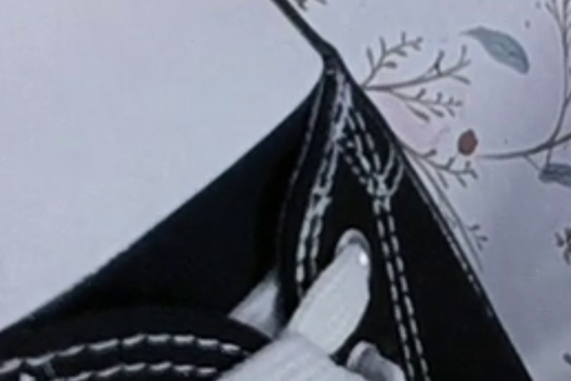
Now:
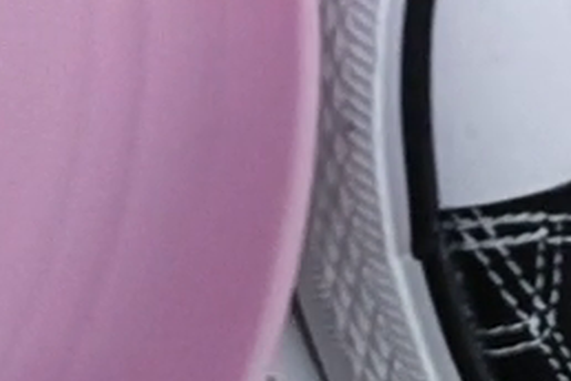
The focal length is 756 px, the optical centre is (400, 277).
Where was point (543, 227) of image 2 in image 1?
[25, 375]
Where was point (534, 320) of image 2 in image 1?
out of view
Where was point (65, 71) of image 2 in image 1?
out of view
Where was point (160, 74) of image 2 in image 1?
out of view
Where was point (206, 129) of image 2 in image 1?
out of view
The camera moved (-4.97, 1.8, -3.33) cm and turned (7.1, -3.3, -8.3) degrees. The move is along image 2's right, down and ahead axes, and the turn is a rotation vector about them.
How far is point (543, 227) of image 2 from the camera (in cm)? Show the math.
In image 1: (25, 375)
Lens distortion: too large to triangulate
Depth ≈ 9.6 cm
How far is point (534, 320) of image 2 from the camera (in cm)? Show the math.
In image 1: out of view, so can't triangulate
Depth ≈ 9.8 cm
